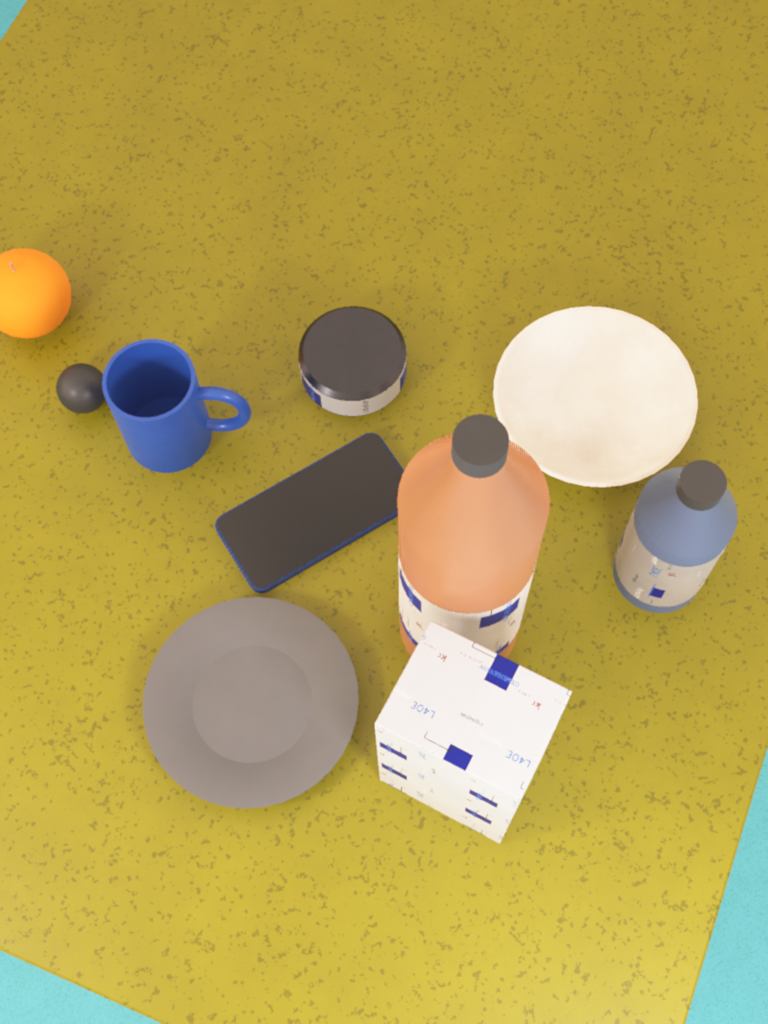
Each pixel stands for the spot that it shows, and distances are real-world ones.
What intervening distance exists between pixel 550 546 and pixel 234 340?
308 millimetres

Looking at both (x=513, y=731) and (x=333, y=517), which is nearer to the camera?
(x=513, y=731)

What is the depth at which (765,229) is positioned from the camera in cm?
109.7

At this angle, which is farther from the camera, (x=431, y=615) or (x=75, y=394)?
(x=75, y=394)

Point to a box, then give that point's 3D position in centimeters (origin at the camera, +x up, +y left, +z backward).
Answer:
(466,730), at (-12.8, -4.8, -76.4)

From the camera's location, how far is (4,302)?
101.4 centimetres

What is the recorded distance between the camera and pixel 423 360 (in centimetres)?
105.4

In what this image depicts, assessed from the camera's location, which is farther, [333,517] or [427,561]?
[333,517]

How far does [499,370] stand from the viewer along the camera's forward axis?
1.005 metres

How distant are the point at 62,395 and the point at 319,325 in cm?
20.8

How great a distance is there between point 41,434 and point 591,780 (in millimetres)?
501

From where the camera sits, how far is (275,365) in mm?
1054

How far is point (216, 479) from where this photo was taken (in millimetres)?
1016

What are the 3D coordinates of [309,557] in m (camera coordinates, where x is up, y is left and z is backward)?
(-0.034, 0.056, -0.980)

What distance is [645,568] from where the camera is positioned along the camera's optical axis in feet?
2.969

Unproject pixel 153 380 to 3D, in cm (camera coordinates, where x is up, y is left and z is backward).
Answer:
(10.2, 17.9, -101.3)

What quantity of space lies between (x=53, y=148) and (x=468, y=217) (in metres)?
0.370

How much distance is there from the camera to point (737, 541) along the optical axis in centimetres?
98.9

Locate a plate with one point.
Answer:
(250, 702)
